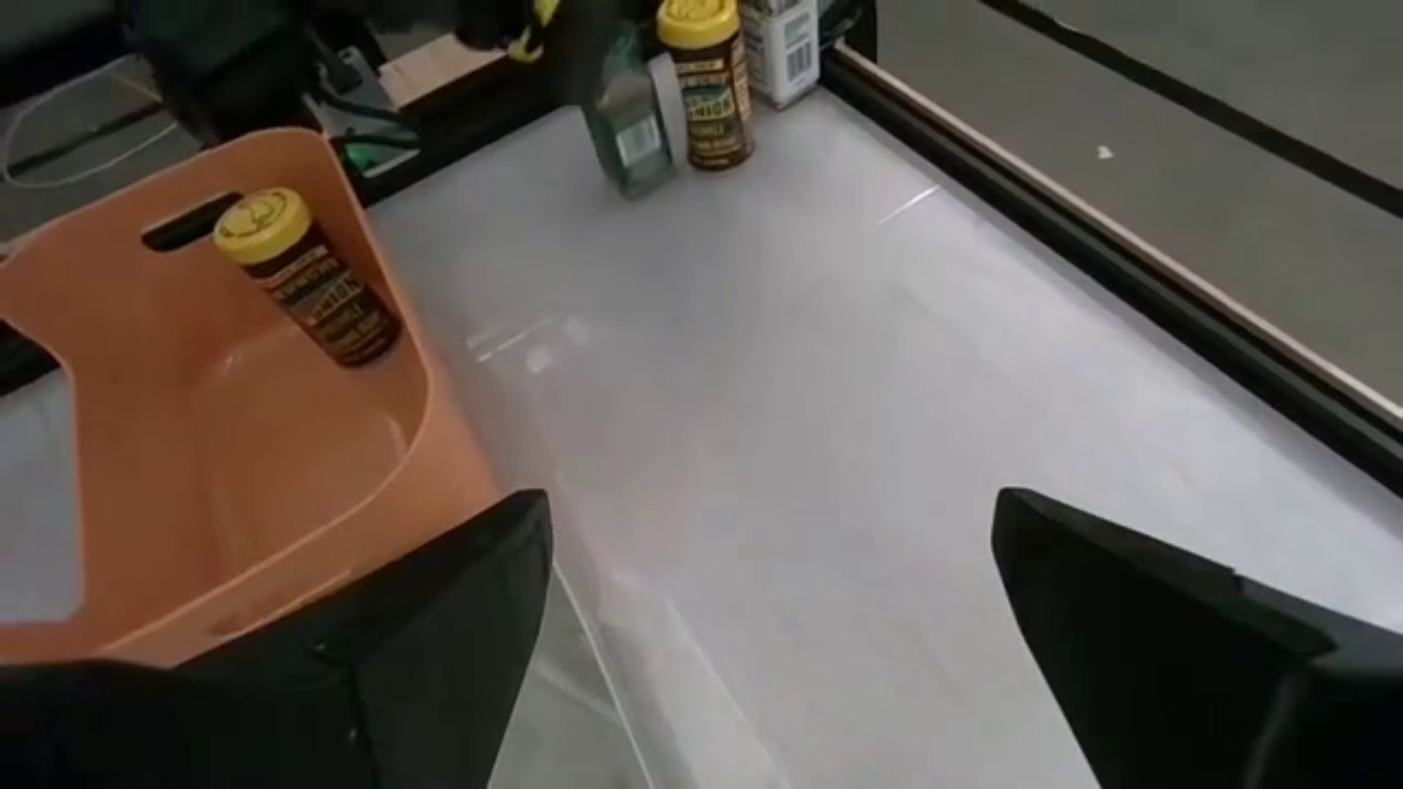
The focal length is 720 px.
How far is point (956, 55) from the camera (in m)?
1.853
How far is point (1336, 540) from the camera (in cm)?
32.0
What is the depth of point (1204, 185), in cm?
149.7
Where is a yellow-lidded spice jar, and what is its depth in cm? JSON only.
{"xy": [270, 239], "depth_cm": 37.2}
